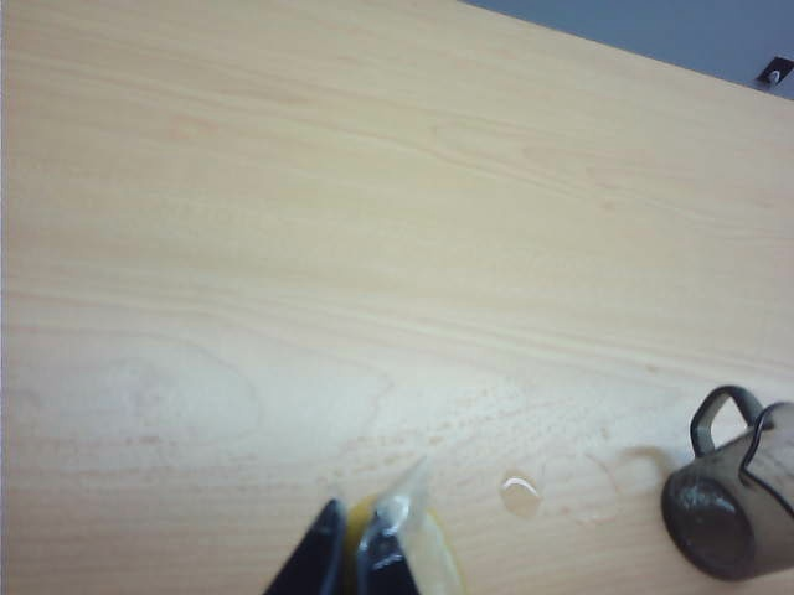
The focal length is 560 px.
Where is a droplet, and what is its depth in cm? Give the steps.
Location: (519, 495)
Endpoints: (500, 485), (540, 503)
Size in the image = √((540 − 500)² + (503 − 485)²) = 44 px
Physical size ≈ 1.8 cm
Distance from the camera = focal length × physical size ÷ size in the image = 560 × 1.8 ÷ 44 = 22.9 cm
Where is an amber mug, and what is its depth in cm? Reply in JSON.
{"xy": [728, 502], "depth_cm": 21.9}
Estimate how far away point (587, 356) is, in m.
0.291
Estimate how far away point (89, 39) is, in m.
0.311
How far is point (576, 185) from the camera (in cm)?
37.9
